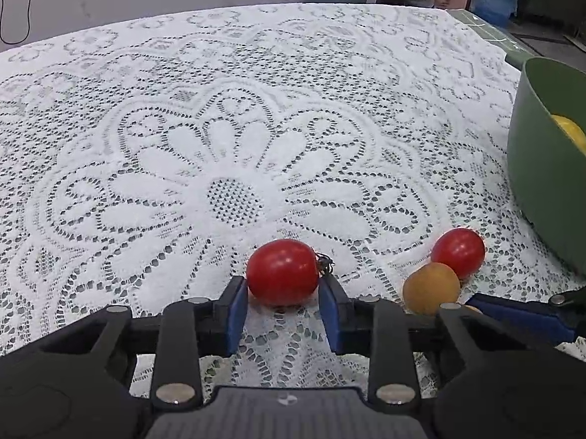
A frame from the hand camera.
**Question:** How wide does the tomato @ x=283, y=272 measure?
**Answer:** About 1.2 in, judging by the image.

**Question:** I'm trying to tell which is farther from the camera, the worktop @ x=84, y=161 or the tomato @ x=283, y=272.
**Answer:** The worktop is the more distant one.

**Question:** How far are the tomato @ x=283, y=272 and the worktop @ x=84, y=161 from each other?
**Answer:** Best guess: 6.1 in.

